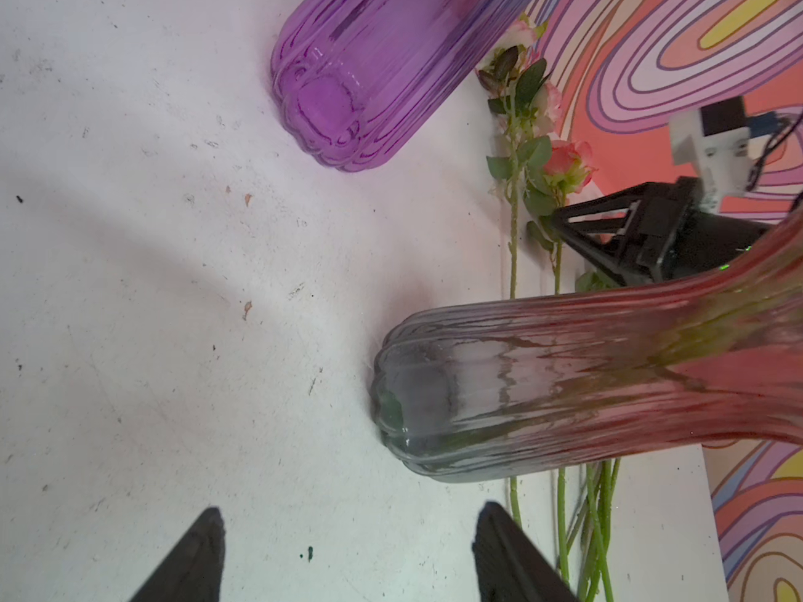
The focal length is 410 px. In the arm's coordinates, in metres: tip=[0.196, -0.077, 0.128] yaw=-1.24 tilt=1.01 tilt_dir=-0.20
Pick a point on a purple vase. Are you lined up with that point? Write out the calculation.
Purple vase: at (407, 14)
Spot straight below the gripper: (168, 500)
Offset right in the image ≈ 0.053 m
Offset up in the image ≈ 0.211 m
Image right, in the arm's axes = (cos(yaw), sin(yaw)) = (cos(-1.24), sin(-1.24)) = (0.325, -0.946)
Image up, in the arm's axes = (-sin(yaw), cos(yaw)) = (0.946, 0.325)
Move = offset right * image right + offset up * image up = 0.053 * (0.325, -0.946) + 0.211 * (0.946, 0.325) = (0.217, 0.018) m
Target = tip + move = (0.196, -0.077) + (0.217, 0.018) = (0.413, -0.059) m
Length of the move = sqrt(0.217^2 + 0.018^2) = 0.218 m
Lined up (within 0.02 m)? 0.218 >= 0.02, so no
